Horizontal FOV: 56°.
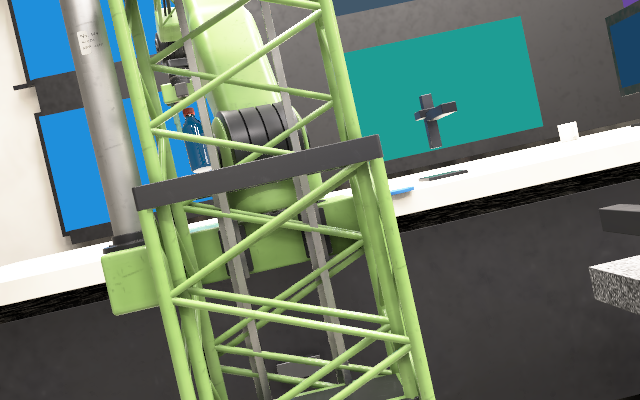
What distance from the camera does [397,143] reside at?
13.061 ft

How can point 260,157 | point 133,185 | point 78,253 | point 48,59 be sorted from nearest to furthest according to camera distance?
point 133,185, point 260,157, point 78,253, point 48,59

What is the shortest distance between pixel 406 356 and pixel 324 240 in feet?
0.682

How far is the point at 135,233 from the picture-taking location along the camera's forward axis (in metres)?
0.813

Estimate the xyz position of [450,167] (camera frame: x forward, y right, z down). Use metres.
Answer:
(3.061, 0.669, -0.167)

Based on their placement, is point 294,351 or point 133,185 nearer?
point 133,185

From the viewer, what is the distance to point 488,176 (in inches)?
63.36

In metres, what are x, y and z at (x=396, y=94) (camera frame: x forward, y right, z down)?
(3.974, 0.509, -0.702)

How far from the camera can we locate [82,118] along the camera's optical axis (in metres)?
3.859

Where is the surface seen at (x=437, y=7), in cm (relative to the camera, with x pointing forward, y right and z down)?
(397.9, 78.3, -128.2)

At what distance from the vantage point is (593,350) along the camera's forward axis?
168.7 cm

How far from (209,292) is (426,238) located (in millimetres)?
995

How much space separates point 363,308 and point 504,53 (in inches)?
114.69

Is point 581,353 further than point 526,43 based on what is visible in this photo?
No

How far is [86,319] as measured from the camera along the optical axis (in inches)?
63.16

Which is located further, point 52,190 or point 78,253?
point 52,190

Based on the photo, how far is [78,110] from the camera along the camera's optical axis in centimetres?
385.7

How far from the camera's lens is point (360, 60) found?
12.979 feet

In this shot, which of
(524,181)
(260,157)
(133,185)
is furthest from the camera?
(524,181)

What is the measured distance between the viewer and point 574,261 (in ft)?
5.509

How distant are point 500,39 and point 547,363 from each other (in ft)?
9.340

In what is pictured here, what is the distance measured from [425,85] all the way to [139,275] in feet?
11.347

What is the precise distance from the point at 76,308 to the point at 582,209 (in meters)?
1.417
